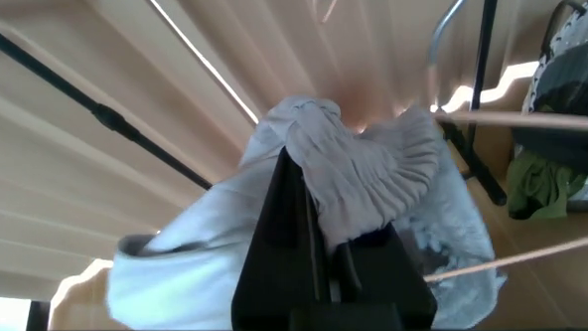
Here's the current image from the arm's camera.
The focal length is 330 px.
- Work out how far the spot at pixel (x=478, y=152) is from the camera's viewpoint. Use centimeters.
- 112.7 cm
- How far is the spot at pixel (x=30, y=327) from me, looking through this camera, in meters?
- 1.437 m
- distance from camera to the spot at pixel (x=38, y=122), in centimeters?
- 72.9 cm
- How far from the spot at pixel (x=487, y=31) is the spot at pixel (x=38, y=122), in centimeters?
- 99.4 cm
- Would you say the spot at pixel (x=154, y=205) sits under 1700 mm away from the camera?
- yes
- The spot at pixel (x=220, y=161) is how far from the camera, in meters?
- 1.080 m
